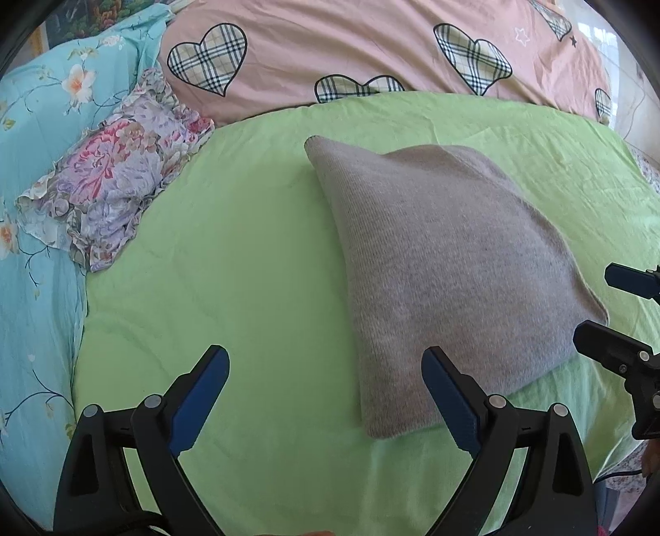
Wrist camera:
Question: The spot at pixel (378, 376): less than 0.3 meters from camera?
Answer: Yep.

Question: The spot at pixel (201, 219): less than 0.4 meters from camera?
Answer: Yep.

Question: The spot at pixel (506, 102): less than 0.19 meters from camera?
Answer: Nope.

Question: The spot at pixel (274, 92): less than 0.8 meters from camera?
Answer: Yep.

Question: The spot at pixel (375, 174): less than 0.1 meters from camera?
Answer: Nope.

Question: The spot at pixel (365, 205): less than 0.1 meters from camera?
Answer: Nope.

